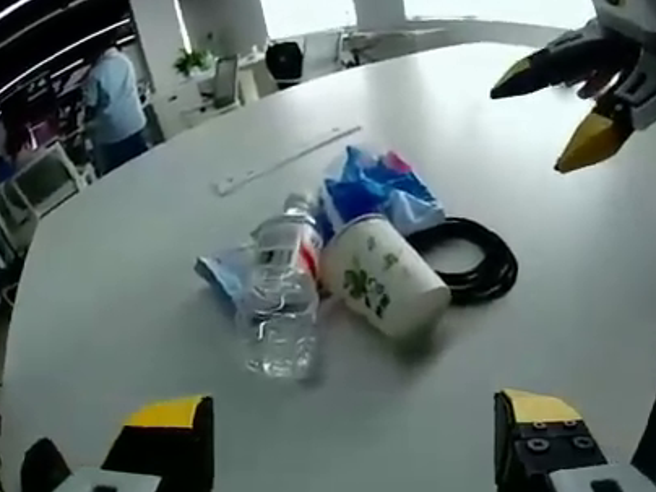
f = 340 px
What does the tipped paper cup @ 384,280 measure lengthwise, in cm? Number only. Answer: 9.7
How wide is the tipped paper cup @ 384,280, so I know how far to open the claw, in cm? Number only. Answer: 6.3
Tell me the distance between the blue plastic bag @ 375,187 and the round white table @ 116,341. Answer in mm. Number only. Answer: 310
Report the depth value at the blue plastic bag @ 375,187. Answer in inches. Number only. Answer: 12.2
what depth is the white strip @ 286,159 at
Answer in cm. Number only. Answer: 56.3
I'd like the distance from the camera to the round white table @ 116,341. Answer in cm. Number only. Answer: 29.7
